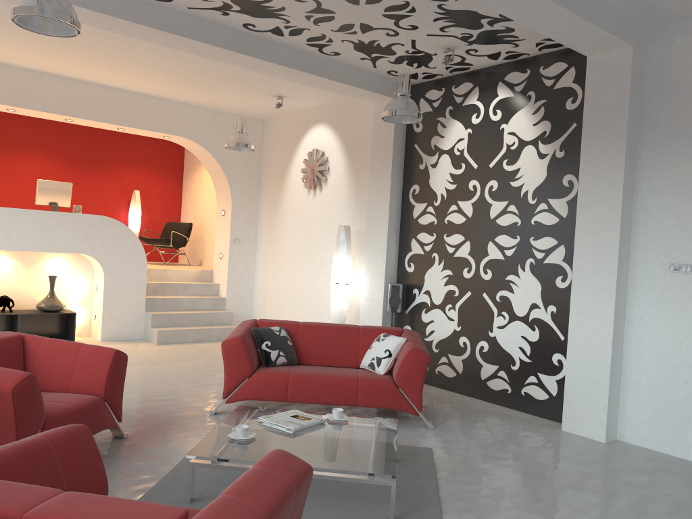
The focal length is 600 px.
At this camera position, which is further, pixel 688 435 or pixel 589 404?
pixel 589 404

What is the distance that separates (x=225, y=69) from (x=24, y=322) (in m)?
4.37

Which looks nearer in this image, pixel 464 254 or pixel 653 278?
pixel 653 278

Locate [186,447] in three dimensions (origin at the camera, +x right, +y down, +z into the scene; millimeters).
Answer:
(-1133, 1340, 4266)

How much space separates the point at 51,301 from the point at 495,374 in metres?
5.80

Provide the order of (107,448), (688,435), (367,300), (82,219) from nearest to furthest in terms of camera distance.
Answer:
(107,448) < (688,435) < (367,300) < (82,219)

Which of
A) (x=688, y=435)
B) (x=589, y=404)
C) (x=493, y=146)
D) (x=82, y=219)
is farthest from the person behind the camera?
(x=82, y=219)

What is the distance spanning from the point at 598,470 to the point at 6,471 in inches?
151

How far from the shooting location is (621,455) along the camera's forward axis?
15.4 ft

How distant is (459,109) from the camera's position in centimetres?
662

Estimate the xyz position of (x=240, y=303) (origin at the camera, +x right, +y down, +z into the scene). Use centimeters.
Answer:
(-170, 70, 968)

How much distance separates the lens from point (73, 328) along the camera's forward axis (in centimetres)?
816

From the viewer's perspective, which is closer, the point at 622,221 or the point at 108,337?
the point at 622,221

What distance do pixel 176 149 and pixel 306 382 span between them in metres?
8.23

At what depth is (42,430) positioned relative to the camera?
3.46 metres

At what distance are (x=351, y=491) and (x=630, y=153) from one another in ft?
11.7

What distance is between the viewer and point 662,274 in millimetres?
4896

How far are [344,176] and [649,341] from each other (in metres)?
4.43

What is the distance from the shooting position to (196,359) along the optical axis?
7424 millimetres

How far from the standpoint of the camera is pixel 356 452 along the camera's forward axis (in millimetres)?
3521

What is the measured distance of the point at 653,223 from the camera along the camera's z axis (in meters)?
4.97

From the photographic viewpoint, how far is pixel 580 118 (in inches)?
217

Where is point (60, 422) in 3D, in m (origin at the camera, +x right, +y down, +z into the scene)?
(-1.71, 0.98, 3.58)
